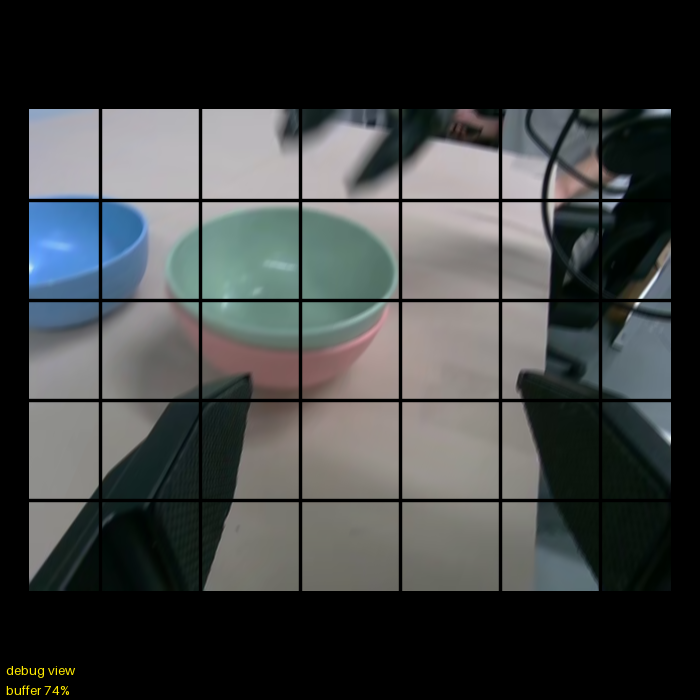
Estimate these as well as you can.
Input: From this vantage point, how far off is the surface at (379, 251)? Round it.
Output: approx. 10 in
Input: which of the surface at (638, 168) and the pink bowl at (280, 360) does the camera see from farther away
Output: the surface at (638, 168)
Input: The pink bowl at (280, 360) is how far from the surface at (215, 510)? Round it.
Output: approx. 5 in
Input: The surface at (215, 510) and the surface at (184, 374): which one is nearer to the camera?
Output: the surface at (215, 510)
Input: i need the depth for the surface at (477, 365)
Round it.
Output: approx. 11 in
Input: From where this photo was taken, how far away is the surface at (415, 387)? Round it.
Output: approx. 10 in
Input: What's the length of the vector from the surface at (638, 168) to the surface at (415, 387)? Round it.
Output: approx. 11 in
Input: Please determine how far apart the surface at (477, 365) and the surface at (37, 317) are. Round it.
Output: approx. 12 in
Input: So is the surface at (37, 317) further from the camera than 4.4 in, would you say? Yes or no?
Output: yes
